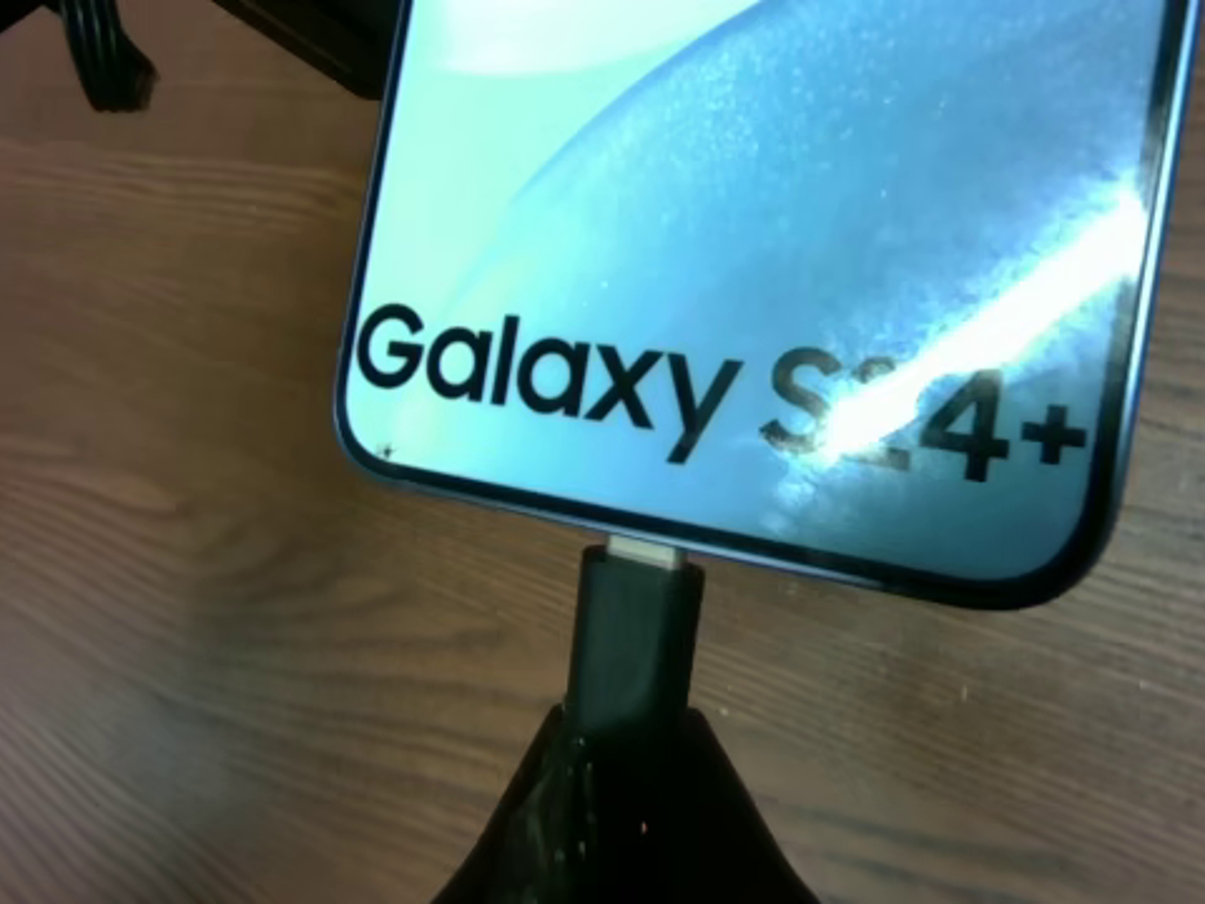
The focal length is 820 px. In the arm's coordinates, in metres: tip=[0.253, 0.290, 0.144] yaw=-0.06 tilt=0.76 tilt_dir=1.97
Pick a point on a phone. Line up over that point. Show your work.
Phone: pixel (761, 252)
Where the gripper would land: (860, 691)
Error right in the picture ≈ 0.022 m, ignoring height (the point only appears left of the landing spot because of the viewpoint)
Error up in the picture ≈ 0.046 m
Picture right, in the arm's axes = (cos(yaw), sin(yaw)) = (cos(-0.06), sin(-0.06)) = (0.998, -0.060)
Picture up, in the arm's axes = (-sin(yaw), cos(yaw)) = (0.060, 0.998)
Move = error right × picture right + error up × picture up = 0.022 × (0.998, -0.060) + 0.046 × (0.060, 0.998) = (0.025, 0.045) m
Target = tip + move = (0.253, 0.290) + (0.025, 0.045) = (0.278, 0.335) m
Distance to move = √(0.025² + 0.045²) = 0.051 m
Already lined up (within 0.02 m)? 0.051 ≥ 0.02, so no
